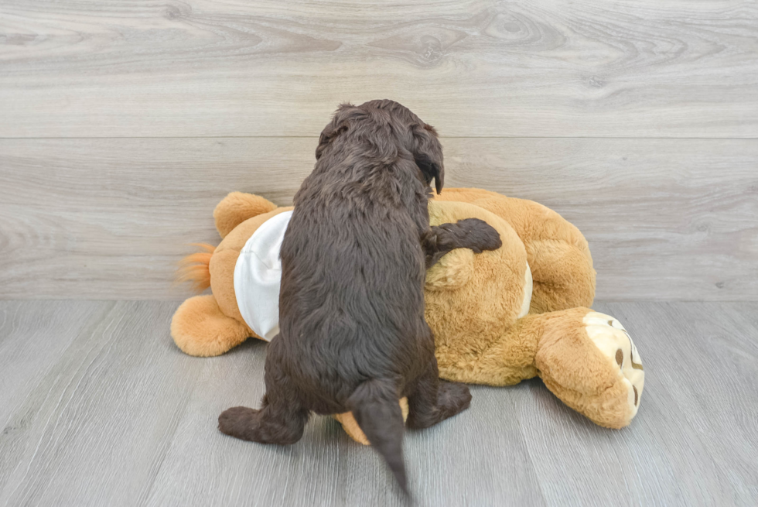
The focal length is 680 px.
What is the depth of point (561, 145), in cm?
98.3
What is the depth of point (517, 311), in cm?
84.6
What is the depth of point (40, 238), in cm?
105.2
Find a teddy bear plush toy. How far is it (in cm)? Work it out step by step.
Location: (461, 300)
Opposite edges: (186, 265), (631, 339)
Size in the image = sqrt((631 - 186)^2 + (339 - 265)^2) = 451 px
Real size ≈ 56.0 cm
Distance from the camera = focal length * real size / size in the image = 680 * 56.0 / 451 = 84.4 cm
